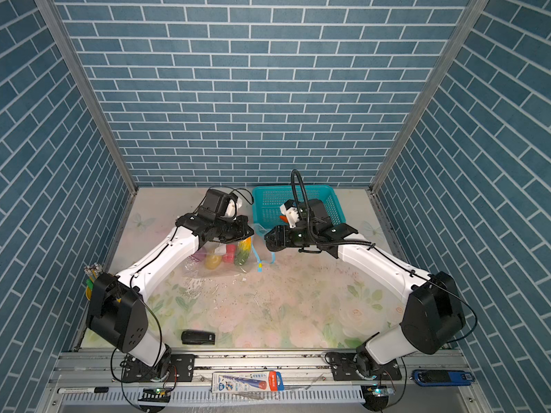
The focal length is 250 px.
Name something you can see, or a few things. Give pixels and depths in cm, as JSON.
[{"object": "aluminium mounting rail", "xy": [306, 386], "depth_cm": 72.5}, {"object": "toothbrush blister package", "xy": [232, 381], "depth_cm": 72.2}, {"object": "blue black tool", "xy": [420, 377], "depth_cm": 73.0}, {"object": "black rectangular device", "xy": [192, 337], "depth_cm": 77.6}]
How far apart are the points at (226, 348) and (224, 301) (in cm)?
14.4
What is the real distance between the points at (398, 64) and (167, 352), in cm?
113.0
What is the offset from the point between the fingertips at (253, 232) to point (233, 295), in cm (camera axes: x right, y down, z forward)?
-6.7, 22.9, 7.9
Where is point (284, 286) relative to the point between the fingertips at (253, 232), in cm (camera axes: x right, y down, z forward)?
11.8, 20.6, 10.8
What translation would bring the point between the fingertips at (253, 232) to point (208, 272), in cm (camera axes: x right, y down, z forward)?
-16.4, 16.0, 12.8
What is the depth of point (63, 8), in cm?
72.4
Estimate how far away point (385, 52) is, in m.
0.816
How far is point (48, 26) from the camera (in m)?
0.728
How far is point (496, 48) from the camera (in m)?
0.674
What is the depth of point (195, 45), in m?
0.797
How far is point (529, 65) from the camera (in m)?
0.591
